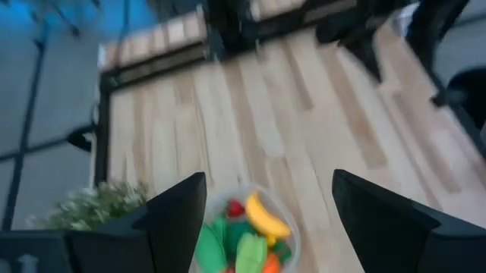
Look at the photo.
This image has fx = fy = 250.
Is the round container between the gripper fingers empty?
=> No, it holds colorful items.
By how much should the gripper move forward to bring its tips level with the produce at x=247, y=235?
=> Approx. 220 millimetres.
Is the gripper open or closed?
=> The gripper is open, with a gap between its two dark fingers.
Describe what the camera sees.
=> A blurry view looks down over a wooden floor or surface with planks in mixed light and brown tones. Two dark gripper fingers reach in from the bottom, with a round container of colorful items between them and a leafy green plant to the left. Dark bars or frame-like parts run across the upper area and along the sides.
